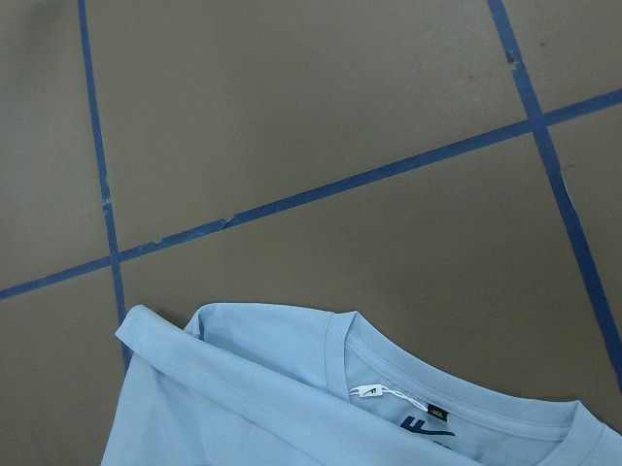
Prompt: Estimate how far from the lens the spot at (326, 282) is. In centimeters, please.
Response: 37 centimeters

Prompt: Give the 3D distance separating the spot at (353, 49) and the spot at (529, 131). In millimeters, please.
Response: 160 millimeters

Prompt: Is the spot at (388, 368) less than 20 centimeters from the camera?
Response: no

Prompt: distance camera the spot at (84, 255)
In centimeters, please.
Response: 46 centimeters

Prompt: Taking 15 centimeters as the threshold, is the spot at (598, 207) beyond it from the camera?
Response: yes

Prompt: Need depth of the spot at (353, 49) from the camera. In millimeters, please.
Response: 387 millimeters

